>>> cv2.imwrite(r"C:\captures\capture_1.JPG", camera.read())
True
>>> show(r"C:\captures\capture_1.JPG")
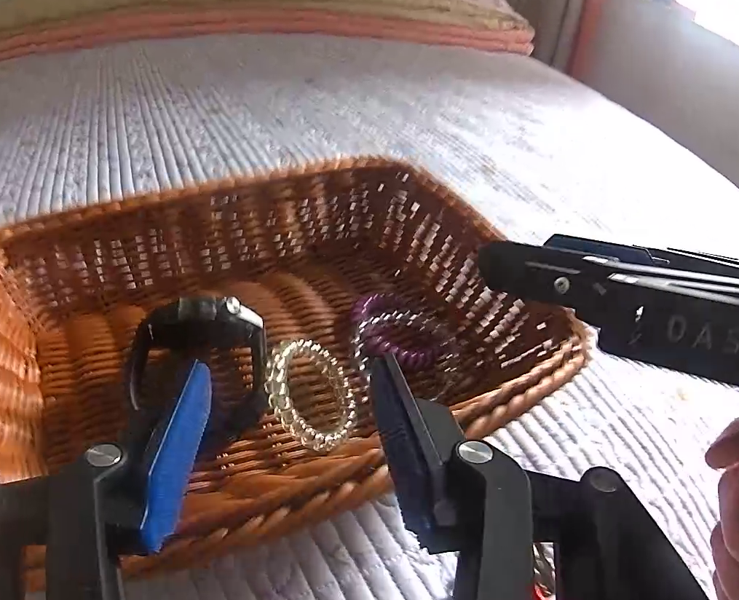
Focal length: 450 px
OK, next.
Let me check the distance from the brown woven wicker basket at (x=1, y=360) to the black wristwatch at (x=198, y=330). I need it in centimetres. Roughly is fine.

approx. 10 centimeters

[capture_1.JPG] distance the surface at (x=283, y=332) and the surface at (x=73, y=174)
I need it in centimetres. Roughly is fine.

approx. 27 centimeters

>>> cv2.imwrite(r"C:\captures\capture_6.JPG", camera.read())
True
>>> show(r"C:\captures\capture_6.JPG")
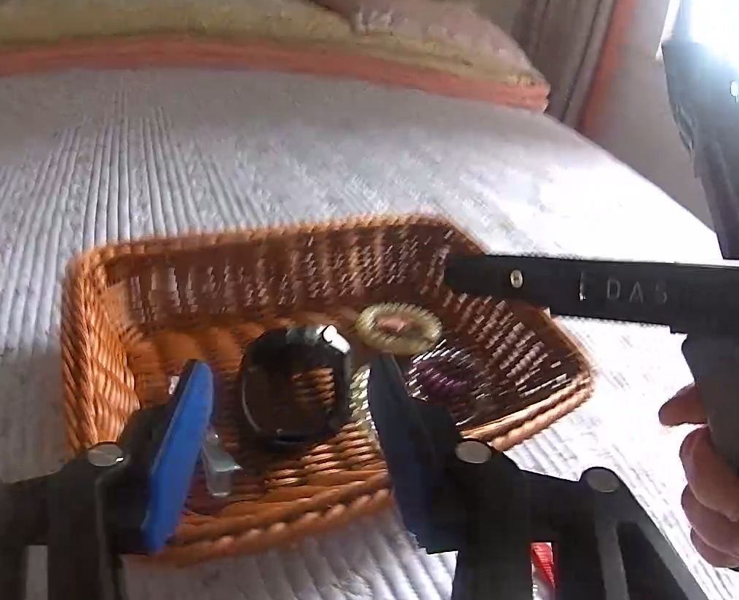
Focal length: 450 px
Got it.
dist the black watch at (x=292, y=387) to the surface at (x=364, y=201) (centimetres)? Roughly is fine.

approx. 31 centimeters

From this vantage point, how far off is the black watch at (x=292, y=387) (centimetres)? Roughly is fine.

approx. 23 centimeters

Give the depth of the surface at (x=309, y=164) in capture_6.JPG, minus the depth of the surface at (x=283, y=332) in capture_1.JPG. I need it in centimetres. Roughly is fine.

30 centimeters

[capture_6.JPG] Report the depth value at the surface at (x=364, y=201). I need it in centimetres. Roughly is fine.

approx. 49 centimeters

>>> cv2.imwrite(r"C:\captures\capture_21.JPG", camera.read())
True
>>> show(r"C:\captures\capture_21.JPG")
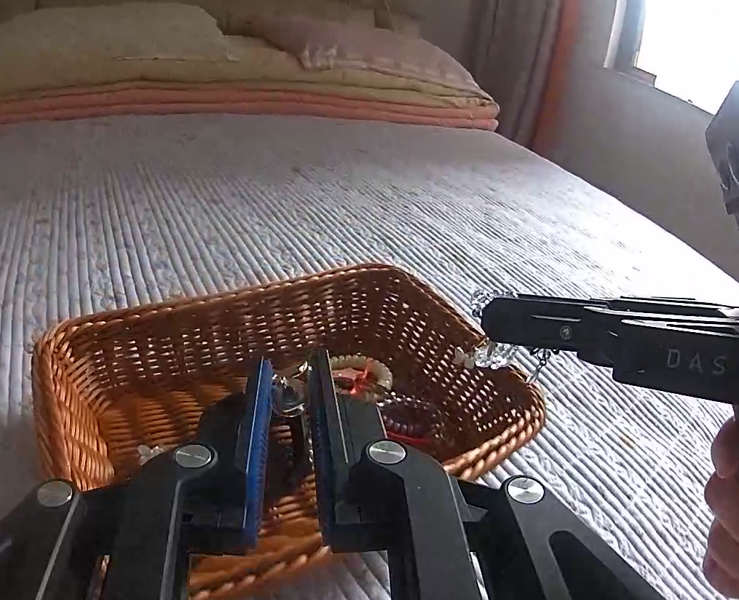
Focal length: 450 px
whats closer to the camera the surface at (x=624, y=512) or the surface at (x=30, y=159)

the surface at (x=624, y=512)

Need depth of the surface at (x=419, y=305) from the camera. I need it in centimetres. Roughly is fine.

approx. 35 centimeters

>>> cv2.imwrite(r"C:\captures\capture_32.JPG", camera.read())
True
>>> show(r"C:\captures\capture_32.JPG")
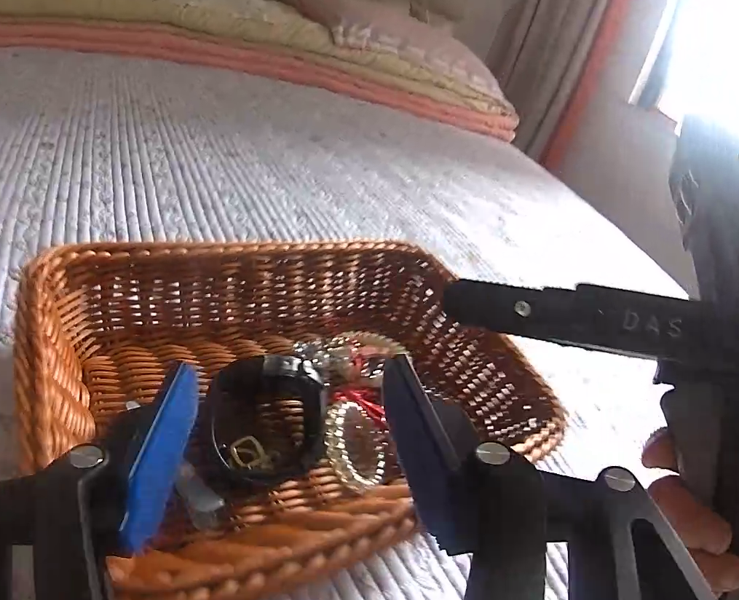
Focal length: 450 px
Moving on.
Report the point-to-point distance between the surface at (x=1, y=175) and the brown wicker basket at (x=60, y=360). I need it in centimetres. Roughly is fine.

approx. 28 centimeters

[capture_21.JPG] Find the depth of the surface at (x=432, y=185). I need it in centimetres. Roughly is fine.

approx. 80 centimeters

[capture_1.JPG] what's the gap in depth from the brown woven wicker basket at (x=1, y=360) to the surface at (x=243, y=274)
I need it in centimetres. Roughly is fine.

approx. 11 centimeters

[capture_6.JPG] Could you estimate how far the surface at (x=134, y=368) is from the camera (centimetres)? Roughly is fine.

approx. 23 centimeters

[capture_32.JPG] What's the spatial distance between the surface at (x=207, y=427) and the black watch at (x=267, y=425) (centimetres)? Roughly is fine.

approx. 3 centimeters

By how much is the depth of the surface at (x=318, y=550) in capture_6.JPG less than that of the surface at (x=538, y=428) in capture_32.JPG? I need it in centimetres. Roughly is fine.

6 centimeters

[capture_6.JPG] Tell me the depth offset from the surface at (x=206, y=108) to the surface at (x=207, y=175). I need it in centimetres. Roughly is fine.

approx. -18 centimeters

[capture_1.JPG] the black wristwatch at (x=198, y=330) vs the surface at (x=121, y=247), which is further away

the surface at (x=121, y=247)

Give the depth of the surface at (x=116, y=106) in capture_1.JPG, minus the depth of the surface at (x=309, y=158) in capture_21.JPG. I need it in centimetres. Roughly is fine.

-32 centimeters

